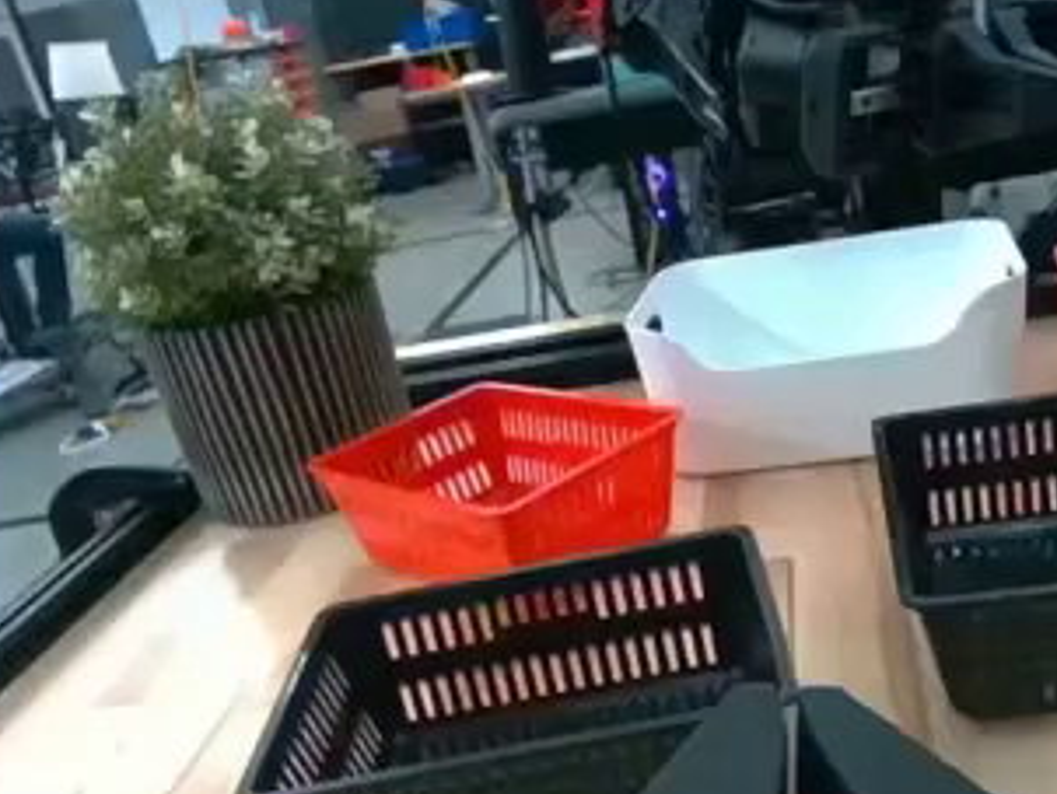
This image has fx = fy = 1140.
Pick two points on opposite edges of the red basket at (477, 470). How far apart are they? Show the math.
Real size ≈ 16.2 cm
Edge pixels: (342, 508), (671, 440)
Size in pixels = √((671 - 342)² + (508 - 440)²) = 336 px
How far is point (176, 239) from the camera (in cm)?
57.3
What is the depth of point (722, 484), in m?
0.589
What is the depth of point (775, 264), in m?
0.644
